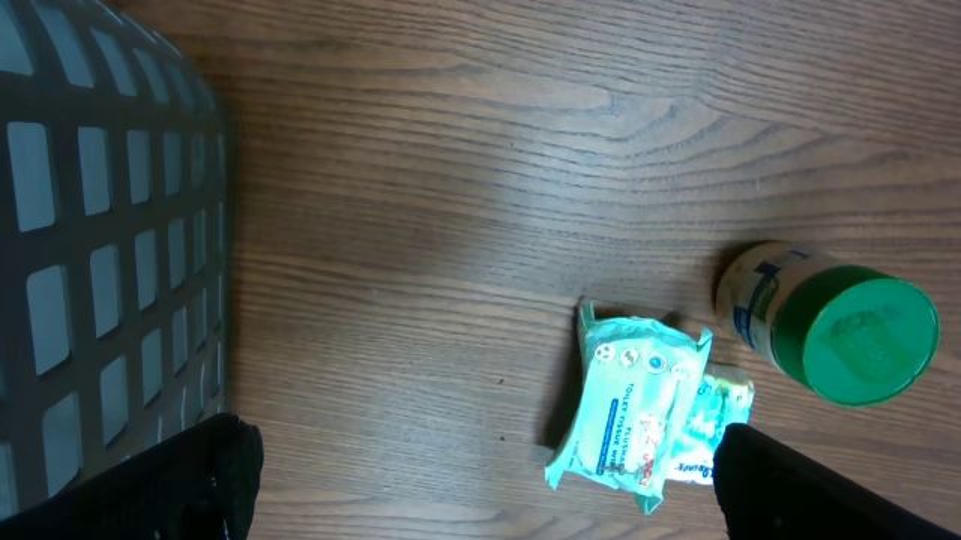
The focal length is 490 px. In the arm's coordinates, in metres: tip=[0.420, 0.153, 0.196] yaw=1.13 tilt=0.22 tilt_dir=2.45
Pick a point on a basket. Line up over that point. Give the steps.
Basket: at (90, 225)
Going straight down, the gripper lands at: (461, 248)
Offset right in the image: about -0.103 m
Offset up in the image: about 0.035 m
Image right, in the arm's axes = (cos(yaw), sin(yaw)) = (cos(1.13), sin(1.13)) = (0.427, 0.904)
Image up, in the arm's axes = (-sin(yaw), cos(yaw)) = (-0.904, 0.427)
Move = offset right * image right + offset up * image up = -0.103 * (0.427, 0.904) + 0.035 * (-0.904, 0.427) = (-0.076, -0.078) m
Target = tip + move = (0.420, 0.153) + (-0.076, -0.078) = (0.344, 0.075) m
Distance to move = sqrt((-0.076)^2 + (-0.078)^2) = 0.109 m
Lined up already (within 0.02 m)? 0.109 >= 0.02, so no
